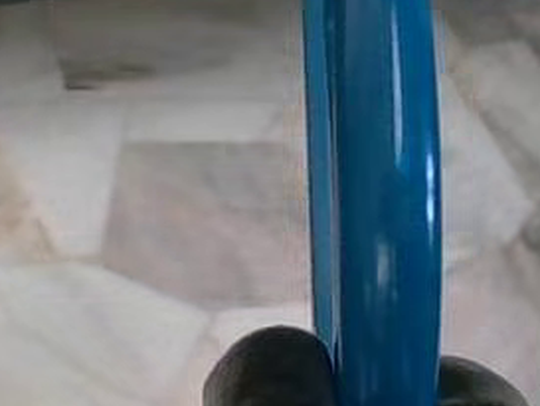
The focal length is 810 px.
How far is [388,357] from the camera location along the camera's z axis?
0.066 m

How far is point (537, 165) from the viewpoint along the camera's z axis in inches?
41.78

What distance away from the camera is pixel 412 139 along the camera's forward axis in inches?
2.69

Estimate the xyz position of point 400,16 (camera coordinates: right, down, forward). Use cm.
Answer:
(1.1, -1.6, 7.0)

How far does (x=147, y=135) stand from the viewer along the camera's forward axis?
42.87 inches

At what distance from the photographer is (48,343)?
2.900 ft

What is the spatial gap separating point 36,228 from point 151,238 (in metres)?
0.141

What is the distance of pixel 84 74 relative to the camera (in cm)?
117.0

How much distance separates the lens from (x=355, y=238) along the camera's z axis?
2.68 inches

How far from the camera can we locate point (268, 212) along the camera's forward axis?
100.4cm

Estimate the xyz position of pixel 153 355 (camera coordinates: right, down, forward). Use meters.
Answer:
(-0.127, 0.167, 0.873)

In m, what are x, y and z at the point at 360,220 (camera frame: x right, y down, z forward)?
(0.008, 0.002, 0.068)

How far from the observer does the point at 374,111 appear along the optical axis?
2.73 inches
